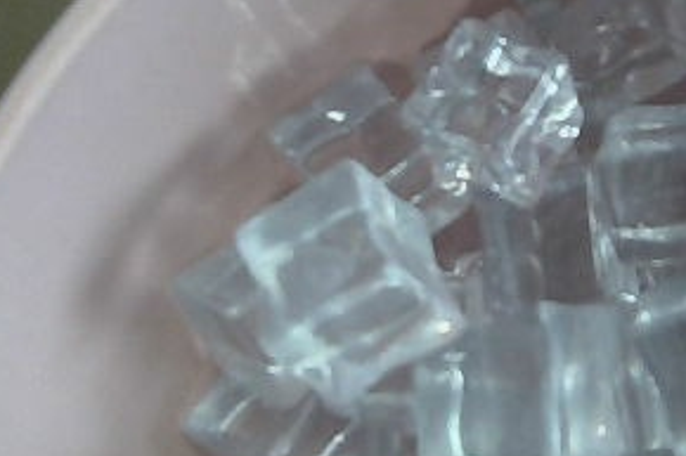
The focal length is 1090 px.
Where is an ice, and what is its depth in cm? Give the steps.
Position in the image: (356, 301)
Opposite edges: (288, 196), (396, 368)
Size in the image = sqrt((396 - 288)^2 + (368 - 196)^2) = 203 px
Real size: about 2.8 cm
Depth = focal length * real size / size in the image = 1090 * 2.8 / 203 = 15.0 cm
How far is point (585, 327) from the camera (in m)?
0.157
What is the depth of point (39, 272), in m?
0.139
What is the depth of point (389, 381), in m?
0.155
